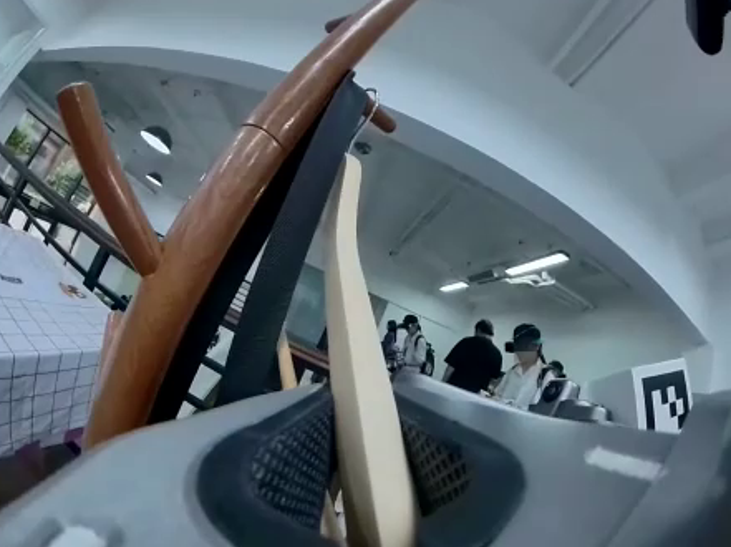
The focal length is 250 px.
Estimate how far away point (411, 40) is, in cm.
130.5
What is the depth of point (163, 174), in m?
5.108
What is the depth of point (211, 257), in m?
0.116
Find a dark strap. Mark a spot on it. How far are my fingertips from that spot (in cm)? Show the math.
Where the fingertips would meet: pixel (366, 380), depth: about 11.0 cm
Dark strap: pixel (252, 352), depth: about 11.7 cm
Forward = object depth - fingertip depth = 11.7 - 11.0 = 0.7 cm
Right of the fingertips: about -5.6 cm
Down from the fingertips: about -1.0 cm
Total distance = sqrt(forward^2 + right^2 + down^2) = sqrt(0.7^2 + (-5.6)^2 + (-1.0)^2) = 5.7 cm
